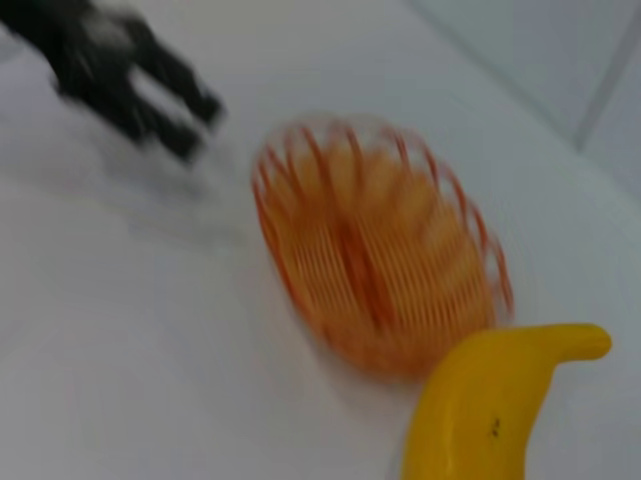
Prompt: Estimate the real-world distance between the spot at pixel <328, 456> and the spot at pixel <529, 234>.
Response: ~241 mm.

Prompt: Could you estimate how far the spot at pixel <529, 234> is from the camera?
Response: ~460 mm.

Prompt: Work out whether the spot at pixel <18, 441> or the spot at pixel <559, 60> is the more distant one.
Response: The spot at pixel <559, 60>.

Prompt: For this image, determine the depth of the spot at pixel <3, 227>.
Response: ~378 mm.

